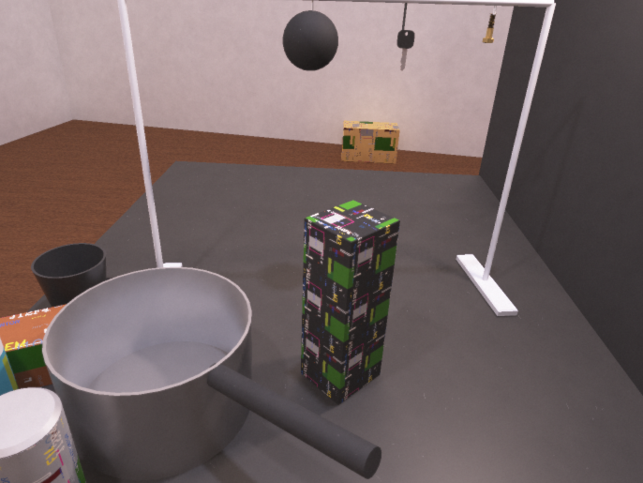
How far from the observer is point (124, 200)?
263.3 centimetres

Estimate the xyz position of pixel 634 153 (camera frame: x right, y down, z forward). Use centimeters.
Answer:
(39.8, -11.2, 59.5)

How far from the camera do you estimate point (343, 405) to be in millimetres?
528

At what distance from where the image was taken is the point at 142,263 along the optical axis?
2.534ft

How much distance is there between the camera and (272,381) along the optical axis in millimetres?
555

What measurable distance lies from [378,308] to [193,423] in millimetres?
218

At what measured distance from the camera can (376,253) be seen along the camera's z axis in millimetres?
462

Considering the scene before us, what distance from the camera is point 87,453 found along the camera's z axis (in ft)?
1.434

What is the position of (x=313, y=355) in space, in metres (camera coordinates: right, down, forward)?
(-0.010, 0.132, 0.534)

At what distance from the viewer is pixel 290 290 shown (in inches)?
28.38

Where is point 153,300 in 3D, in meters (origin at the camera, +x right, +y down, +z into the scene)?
(-0.208, 0.073, 0.566)

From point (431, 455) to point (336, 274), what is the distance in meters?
0.211

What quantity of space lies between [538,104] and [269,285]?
0.612 m

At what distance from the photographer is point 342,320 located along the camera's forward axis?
472 mm

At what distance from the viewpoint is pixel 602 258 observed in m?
0.655
